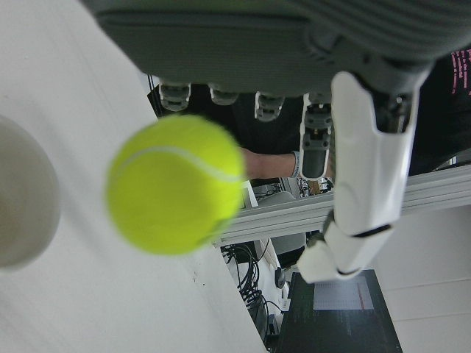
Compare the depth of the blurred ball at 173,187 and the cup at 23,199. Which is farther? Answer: the cup
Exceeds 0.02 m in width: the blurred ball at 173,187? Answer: yes
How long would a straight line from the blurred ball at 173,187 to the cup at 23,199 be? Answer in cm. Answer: 17.8 cm
